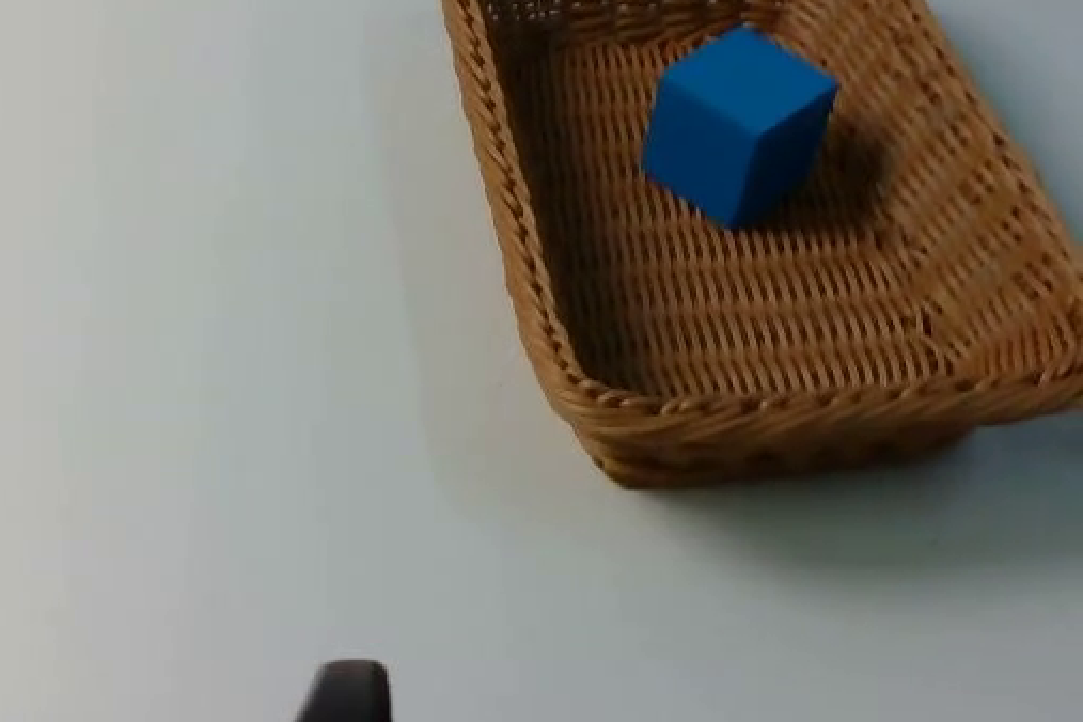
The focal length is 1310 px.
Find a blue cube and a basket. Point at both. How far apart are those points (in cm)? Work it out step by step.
Blue cube: at (740, 124), depth ≈ 51.0 cm
Basket: at (507, 248), depth ≈ 46.7 cm
Offset in the image plane ≈ 10.7 cm
Depth offset = 51.0 − 46.7 = 4.3 cm
Distance = √(offset in the image plane² + depth offset²) = √(10.7² + 4.3²) = 11.5 cm
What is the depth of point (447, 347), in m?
0.52
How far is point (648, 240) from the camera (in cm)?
54.6
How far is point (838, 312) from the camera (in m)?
0.52
